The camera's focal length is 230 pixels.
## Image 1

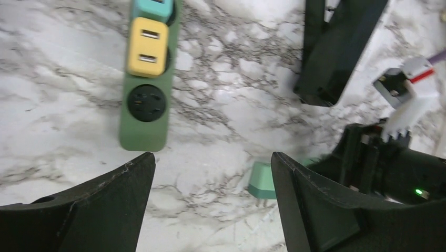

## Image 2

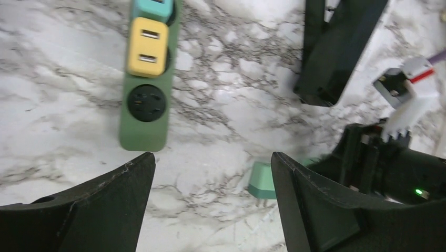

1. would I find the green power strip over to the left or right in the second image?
left
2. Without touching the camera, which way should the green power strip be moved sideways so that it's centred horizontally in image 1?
right
